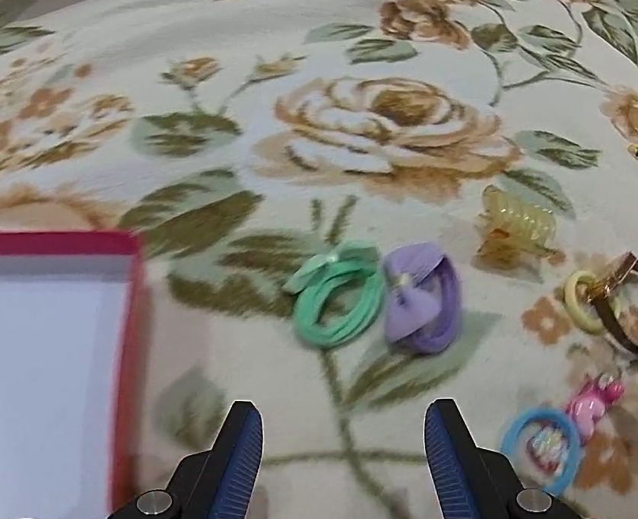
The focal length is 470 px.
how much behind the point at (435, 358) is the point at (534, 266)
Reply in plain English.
0.034 m.
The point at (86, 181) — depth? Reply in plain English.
The camera is 0.238 m from the point at (86, 181).
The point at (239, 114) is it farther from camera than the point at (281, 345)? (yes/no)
yes
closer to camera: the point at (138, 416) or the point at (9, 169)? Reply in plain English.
The point at (138, 416) is closest.
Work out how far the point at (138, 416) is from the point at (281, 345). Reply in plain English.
They're about 0.068 m apart.
